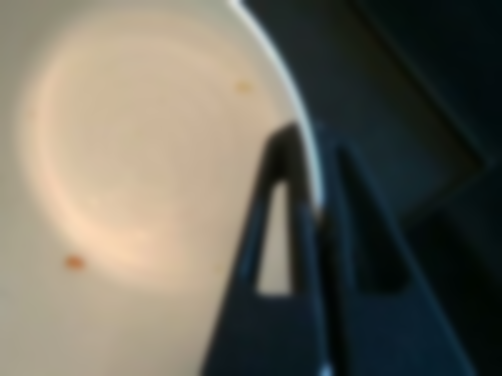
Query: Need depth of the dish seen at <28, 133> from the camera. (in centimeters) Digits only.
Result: 16.9
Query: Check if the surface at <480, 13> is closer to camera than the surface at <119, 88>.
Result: No.
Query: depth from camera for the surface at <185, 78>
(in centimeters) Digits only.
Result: 16.0
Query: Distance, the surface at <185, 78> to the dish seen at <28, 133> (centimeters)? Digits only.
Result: 5.7
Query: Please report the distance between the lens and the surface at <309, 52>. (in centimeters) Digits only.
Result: 36.9
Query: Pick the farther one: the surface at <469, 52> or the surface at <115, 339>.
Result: surface at <469, 52>
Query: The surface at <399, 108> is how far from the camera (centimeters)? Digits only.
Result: 35.8
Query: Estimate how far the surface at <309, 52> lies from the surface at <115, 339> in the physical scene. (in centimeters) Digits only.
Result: 27.3
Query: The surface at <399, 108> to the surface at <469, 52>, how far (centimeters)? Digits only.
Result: 7.9
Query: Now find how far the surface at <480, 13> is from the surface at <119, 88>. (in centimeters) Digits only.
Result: 32.9
